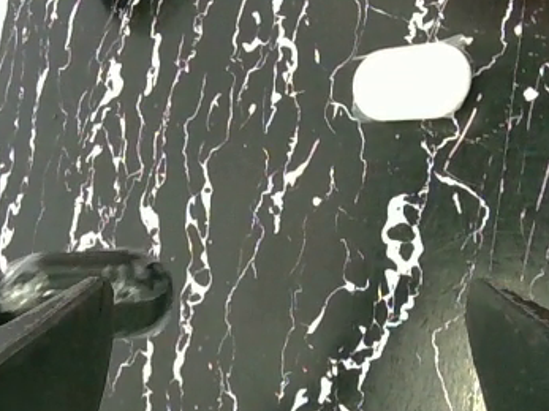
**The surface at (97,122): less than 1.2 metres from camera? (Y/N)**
Y.

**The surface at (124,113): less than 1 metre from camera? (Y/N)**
Y.

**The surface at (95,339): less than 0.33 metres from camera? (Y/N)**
Y.

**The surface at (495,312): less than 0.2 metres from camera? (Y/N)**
Y.

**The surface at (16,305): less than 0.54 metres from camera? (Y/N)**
Y.

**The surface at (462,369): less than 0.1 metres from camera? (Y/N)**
N.

